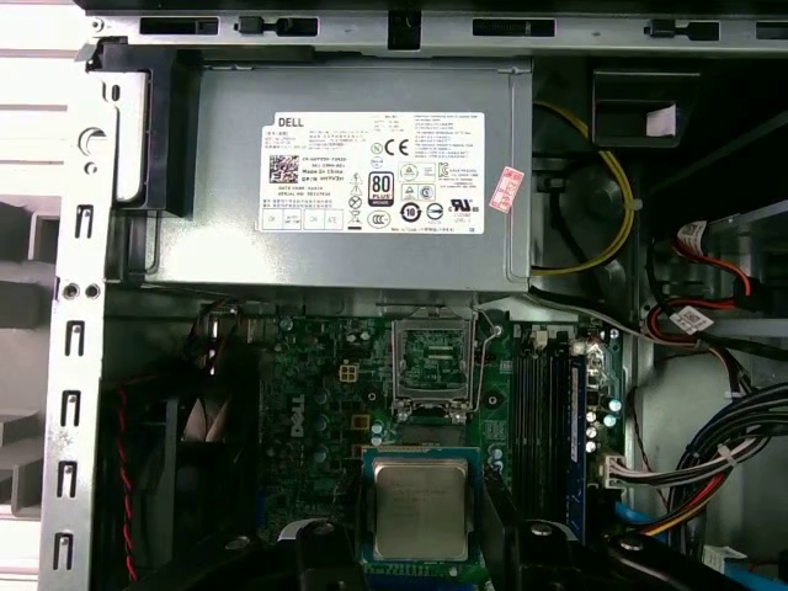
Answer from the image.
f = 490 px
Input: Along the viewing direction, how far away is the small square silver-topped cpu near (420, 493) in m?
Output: 0.151m
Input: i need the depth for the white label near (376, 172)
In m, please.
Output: 0.169m
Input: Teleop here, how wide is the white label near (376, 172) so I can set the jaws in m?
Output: 0.042m
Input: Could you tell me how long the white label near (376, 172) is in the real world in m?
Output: 0.077m
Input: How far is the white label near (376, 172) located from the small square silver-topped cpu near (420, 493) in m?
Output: 0.107m
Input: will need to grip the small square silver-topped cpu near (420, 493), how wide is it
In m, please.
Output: 0.028m
